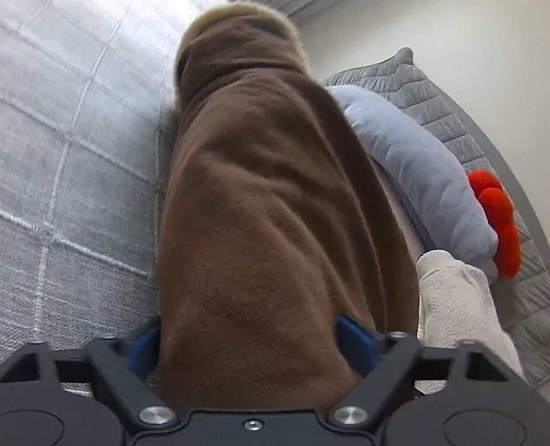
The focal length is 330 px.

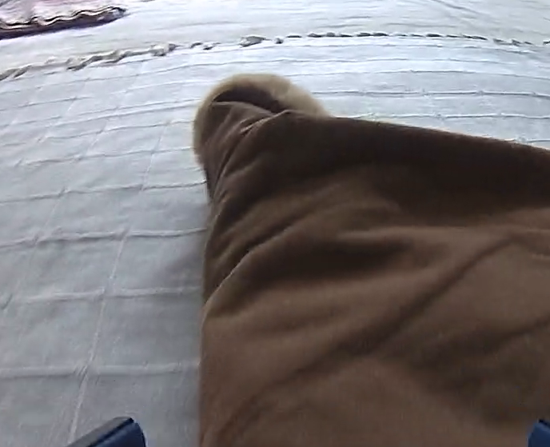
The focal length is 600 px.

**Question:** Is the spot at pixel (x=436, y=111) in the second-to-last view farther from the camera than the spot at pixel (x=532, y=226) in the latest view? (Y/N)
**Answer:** Y

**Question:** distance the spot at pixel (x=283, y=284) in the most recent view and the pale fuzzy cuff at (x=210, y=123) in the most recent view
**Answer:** approx. 0.19m

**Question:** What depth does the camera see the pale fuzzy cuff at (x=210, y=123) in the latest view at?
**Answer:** approx. 0.43m

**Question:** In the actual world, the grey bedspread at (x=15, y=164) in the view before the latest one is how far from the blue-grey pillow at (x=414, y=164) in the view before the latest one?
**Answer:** approx. 0.78m

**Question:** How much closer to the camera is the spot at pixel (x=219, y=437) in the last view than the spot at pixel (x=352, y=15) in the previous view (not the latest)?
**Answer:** 1.78m

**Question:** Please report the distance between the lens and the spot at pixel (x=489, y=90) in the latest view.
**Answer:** approx. 0.69m

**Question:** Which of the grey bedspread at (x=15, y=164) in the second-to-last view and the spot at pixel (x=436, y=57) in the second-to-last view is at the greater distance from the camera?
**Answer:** the spot at pixel (x=436, y=57) in the second-to-last view

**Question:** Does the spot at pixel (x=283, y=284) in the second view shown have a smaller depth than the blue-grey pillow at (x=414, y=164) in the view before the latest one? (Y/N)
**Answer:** Y

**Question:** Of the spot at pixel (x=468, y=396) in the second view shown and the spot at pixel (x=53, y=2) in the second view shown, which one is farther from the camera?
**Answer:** the spot at pixel (x=53, y=2) in the second view shown

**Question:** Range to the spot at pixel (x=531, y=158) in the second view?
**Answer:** approx. 0.32m

